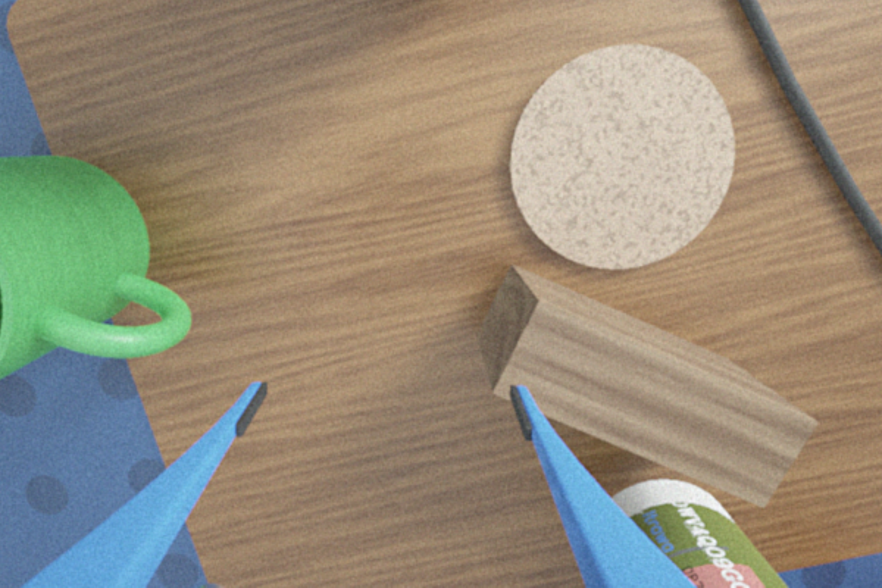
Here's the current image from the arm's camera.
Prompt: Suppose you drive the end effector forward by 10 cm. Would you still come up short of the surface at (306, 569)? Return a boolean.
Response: false

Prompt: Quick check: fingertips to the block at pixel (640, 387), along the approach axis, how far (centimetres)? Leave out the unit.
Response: 1.0

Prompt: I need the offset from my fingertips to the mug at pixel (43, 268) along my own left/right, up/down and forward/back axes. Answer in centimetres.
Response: left: 10.8, up: 3.9, forward: 0.3

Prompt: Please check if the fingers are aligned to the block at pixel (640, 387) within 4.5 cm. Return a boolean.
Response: false

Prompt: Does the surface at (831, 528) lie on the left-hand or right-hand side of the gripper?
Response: right

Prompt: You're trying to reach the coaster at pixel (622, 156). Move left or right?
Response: right

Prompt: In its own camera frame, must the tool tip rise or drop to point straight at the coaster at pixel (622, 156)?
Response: up

